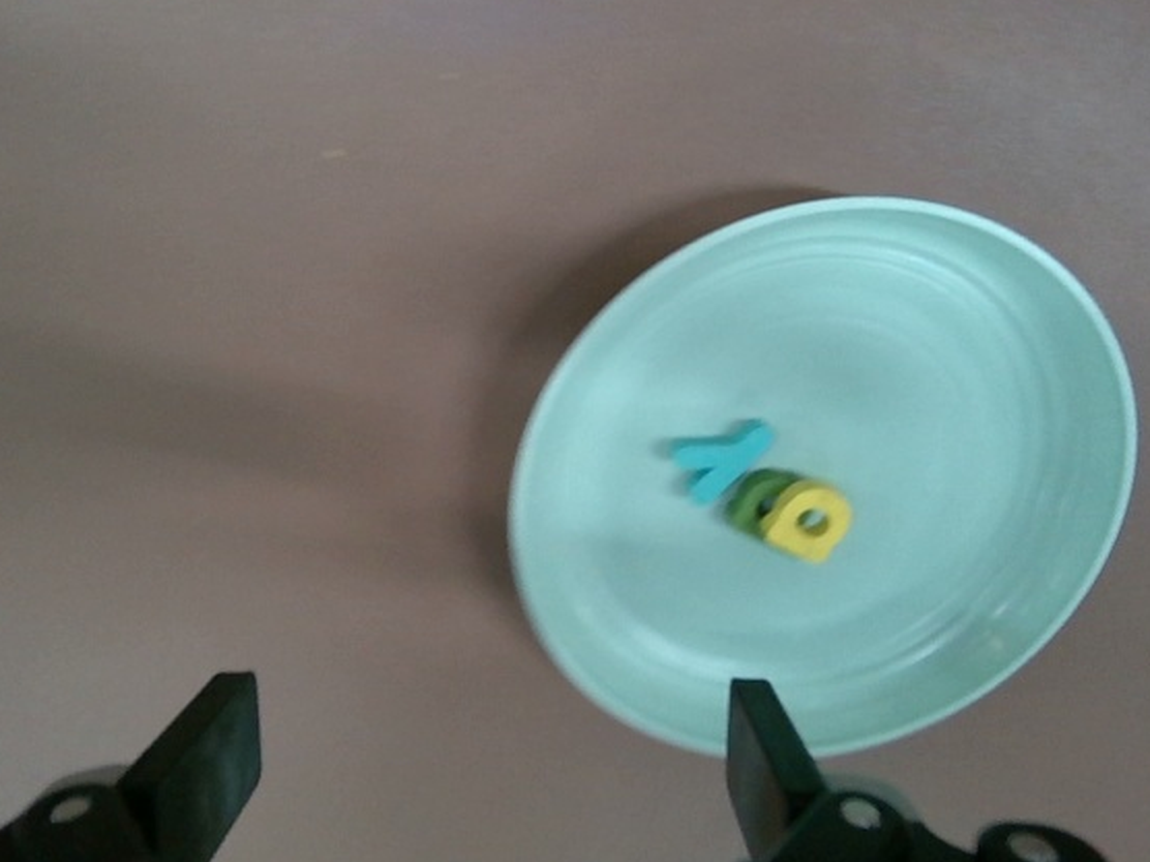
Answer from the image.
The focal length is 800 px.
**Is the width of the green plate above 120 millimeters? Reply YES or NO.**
YES

